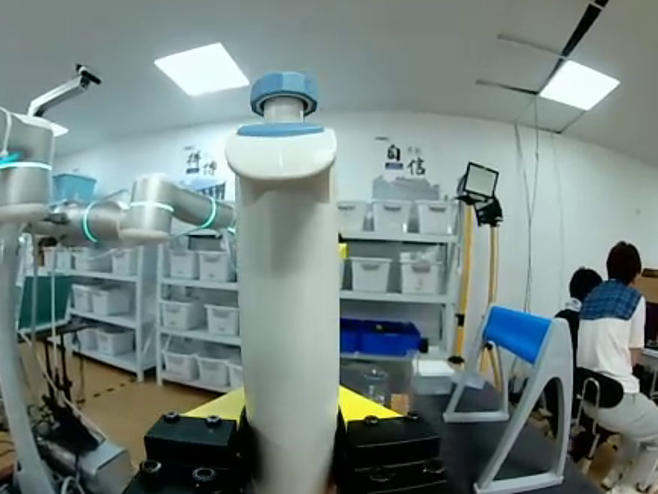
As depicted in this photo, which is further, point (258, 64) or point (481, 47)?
point (258, 64)

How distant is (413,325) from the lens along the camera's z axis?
2.483 meters

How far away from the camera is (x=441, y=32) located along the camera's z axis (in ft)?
5.521

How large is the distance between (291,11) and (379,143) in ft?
4.872

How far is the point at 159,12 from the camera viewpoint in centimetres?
143.0

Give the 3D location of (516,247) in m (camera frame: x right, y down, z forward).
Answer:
(1.710, -0.026, 2.562)

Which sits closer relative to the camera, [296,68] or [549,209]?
[296,68]

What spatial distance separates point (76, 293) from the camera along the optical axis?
2.579 meters

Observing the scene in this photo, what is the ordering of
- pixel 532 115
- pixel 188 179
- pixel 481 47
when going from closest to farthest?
pixel 481 47
pixel 532 115
pixel 188 179

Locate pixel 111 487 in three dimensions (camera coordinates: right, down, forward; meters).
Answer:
(-0.795, 0.894, 0.729)

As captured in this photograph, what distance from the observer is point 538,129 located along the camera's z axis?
103.79 inches

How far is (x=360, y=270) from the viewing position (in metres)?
2.214

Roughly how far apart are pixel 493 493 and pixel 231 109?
331.7 centimetres

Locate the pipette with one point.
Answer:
[290,328]

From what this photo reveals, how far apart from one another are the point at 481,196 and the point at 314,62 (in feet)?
5.116

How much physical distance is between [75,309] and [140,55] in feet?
8.592

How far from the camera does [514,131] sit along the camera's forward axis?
2665 mm

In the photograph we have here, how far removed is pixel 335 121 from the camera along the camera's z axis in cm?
289.7
